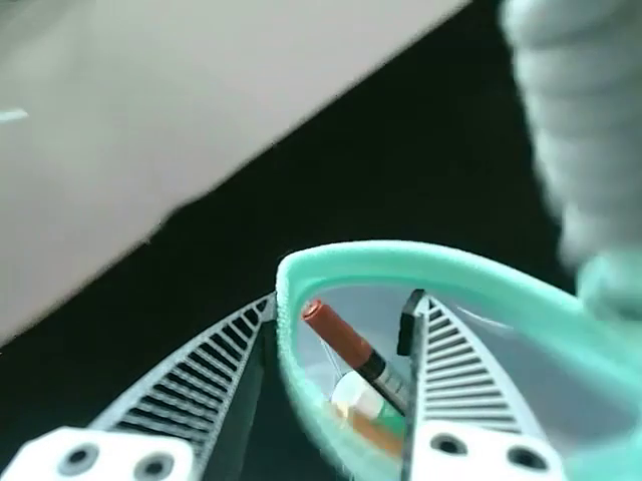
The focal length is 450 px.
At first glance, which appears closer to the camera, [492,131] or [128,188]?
[492,131]

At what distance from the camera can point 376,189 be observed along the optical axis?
1.294ft

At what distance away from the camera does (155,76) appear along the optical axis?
463 mm

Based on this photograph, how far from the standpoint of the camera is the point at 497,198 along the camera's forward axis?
13.61 inches

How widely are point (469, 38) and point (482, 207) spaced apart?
18.3 centimetres

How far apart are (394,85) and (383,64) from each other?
3.4cm

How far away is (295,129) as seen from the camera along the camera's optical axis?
469 millimetres

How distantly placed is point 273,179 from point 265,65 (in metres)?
0.142

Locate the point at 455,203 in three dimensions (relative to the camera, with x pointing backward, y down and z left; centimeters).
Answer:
(-35.8, -2.9, -10.6)

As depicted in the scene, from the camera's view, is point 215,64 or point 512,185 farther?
point 215,64

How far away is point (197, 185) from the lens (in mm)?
482

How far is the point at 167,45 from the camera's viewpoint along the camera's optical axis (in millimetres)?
453

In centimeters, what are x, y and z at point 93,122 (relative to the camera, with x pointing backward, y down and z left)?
(-46.2, -11.9, 23.1)

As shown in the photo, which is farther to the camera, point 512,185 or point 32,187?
point 32,187

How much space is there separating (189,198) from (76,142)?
0.125 m

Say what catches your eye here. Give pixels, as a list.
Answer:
- red-brown pen (346,342)

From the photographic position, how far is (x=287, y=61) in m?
0.504

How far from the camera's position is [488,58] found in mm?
408
